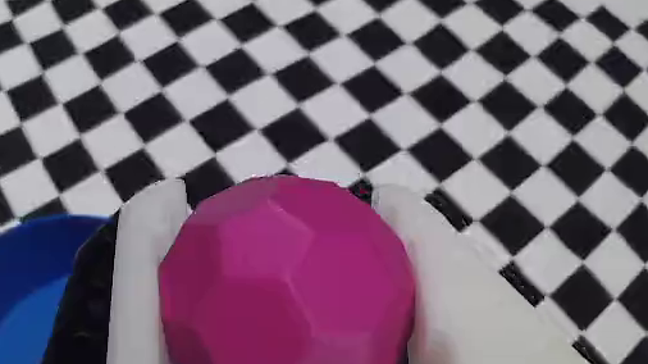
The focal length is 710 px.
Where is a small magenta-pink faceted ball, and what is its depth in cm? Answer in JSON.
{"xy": [287, 280], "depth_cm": 7.6}
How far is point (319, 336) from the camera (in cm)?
7.4
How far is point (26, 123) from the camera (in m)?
0.272
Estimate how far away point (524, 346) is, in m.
0.071
